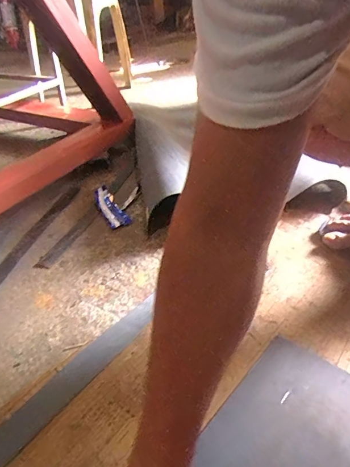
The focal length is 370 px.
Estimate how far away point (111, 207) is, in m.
0.905
